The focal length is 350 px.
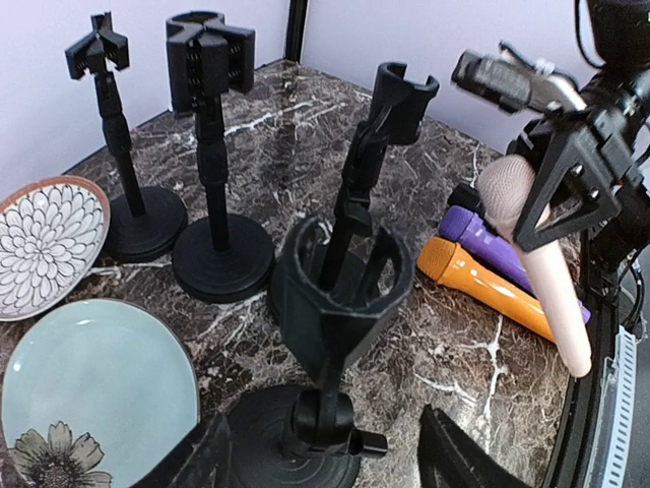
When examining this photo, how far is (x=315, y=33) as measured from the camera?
0.720 metres

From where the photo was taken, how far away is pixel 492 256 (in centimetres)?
37.7

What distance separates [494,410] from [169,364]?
0.999ft

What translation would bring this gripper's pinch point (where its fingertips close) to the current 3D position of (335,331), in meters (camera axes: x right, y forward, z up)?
(0.003, -0.003, 0.031)

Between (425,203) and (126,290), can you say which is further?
(425,203)

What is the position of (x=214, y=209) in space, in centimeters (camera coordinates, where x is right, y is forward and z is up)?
(-8.9, 29.7, 3.1)

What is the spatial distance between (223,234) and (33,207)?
0.279 m

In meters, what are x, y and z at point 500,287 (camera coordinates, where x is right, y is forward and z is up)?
(0.197, 0.337, -0.045)

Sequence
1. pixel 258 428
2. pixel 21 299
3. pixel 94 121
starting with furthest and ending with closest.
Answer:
pixel 94 121, pixel 21 299, pixel 258 428

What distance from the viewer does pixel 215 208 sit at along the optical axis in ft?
0.970

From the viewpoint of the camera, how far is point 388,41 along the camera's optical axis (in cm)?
64.5

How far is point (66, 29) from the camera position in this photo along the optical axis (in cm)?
31.8

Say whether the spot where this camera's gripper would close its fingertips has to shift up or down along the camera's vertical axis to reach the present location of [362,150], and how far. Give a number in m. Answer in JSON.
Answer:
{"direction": "up", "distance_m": 0.110}

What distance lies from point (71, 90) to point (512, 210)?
1.791 ft

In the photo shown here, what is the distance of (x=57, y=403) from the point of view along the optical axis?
0.225 m

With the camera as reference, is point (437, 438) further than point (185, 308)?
No

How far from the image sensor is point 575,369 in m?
0.245

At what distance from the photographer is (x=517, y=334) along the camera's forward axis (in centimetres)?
34.1

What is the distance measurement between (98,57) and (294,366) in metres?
0.300

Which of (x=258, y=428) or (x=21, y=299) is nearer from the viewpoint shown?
(x=258, y=428)

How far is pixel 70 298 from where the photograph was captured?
300 mm

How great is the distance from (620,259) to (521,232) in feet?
1.291

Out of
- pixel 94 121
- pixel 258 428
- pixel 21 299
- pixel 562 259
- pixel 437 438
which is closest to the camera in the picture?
pixel 437 438

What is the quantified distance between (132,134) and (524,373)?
629 millimetres

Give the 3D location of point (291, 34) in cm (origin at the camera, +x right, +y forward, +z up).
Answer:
(-5.8, 72.5, 50.2)

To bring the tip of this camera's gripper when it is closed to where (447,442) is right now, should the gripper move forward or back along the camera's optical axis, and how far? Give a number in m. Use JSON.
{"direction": "back", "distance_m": 0.023}

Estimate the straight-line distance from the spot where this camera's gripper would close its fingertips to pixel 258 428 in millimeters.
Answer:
179
